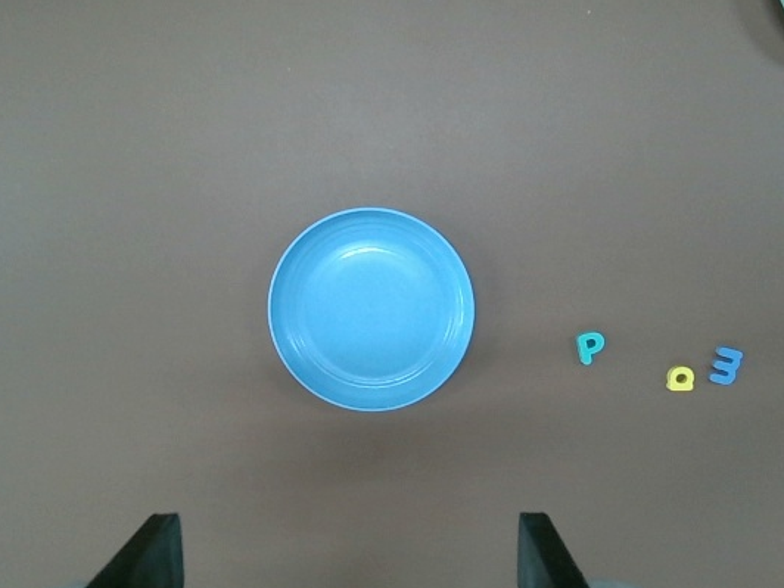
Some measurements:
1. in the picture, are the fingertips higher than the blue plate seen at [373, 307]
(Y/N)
N
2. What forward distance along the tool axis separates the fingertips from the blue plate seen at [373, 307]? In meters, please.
0.404 meters
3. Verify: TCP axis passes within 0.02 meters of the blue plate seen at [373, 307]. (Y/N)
N
